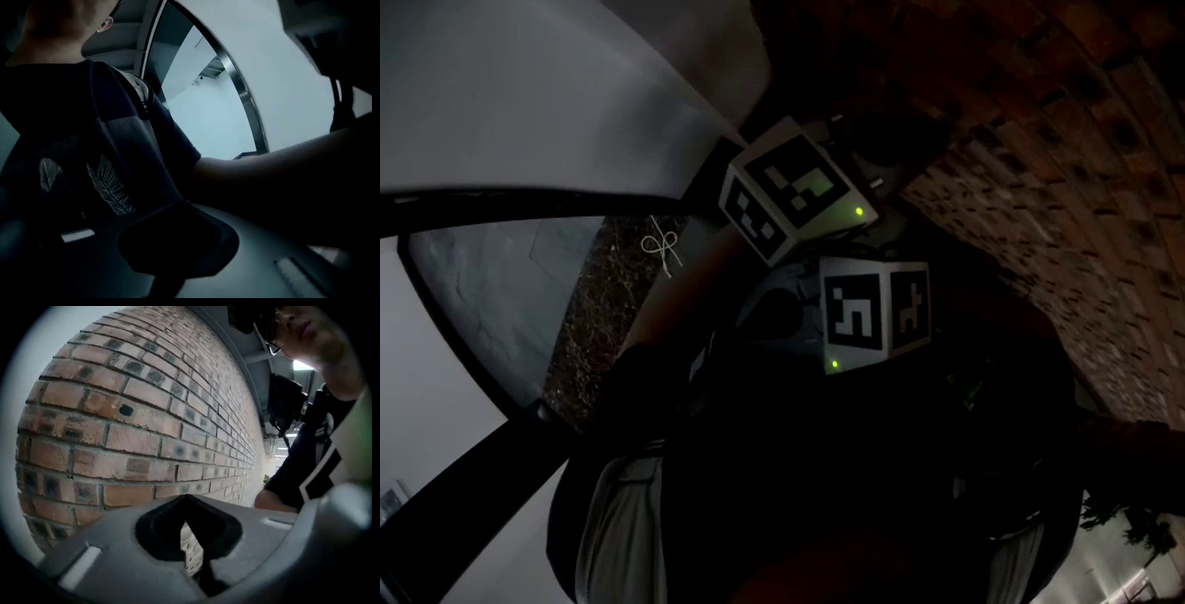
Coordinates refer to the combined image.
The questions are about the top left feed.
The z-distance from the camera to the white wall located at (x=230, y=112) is 3.411 m.
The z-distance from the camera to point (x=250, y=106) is 0.412 m.
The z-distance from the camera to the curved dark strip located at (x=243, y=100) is 0.428 m.
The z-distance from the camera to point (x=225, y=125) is 3.227 m.
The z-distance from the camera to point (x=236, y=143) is 3.368 m.
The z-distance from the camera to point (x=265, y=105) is 0.366 m.
